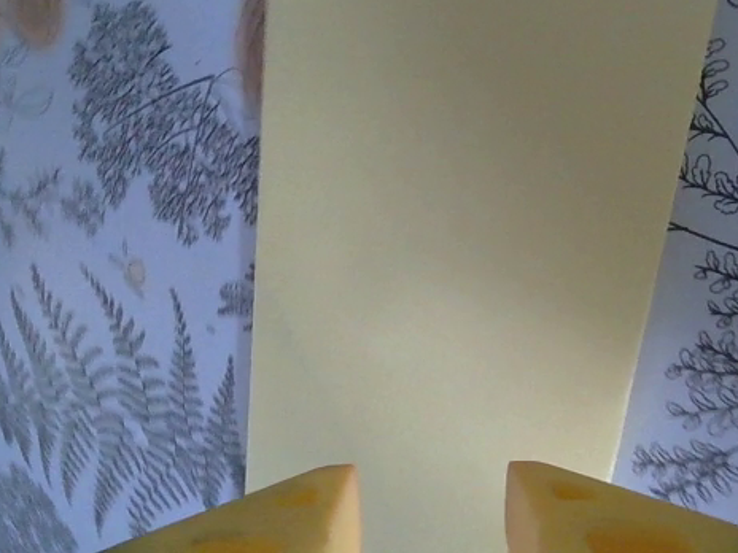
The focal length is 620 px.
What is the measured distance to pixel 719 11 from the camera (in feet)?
0.323

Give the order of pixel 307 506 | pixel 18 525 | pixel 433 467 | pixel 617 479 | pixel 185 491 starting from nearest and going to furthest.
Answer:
pixel 307 506, pixel 617 479, pixel 433 467, pixel 185 491, pixel 18 525

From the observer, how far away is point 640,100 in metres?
0.108

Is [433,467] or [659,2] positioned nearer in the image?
[659,2]

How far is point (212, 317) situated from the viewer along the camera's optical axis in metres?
0.183

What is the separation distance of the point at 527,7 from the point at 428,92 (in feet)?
0.088

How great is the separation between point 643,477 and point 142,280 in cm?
15.1

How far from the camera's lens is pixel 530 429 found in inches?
5.28

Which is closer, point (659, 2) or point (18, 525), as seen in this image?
point (659, 2)

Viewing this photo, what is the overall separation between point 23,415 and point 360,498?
159mm

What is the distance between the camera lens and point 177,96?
0.569 ft

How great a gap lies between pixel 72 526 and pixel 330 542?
22.1 centimetres

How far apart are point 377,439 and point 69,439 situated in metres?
0.140

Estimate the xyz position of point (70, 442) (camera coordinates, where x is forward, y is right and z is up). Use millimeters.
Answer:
(240, -109, -61)

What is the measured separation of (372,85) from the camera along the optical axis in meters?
0.139

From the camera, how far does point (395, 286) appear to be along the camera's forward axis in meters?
0.146

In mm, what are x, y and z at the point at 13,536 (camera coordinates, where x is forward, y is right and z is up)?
(280, -150, -110)

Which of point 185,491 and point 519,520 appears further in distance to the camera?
point 185,491

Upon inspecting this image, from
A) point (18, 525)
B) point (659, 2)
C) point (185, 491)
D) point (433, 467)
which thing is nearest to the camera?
point (659, 2)

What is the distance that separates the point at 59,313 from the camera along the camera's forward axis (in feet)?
0.744

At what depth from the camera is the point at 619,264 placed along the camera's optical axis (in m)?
0.116

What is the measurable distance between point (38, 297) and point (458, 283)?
0.167m

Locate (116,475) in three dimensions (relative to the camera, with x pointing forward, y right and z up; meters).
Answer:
(0.227, -0.088, -0.070)
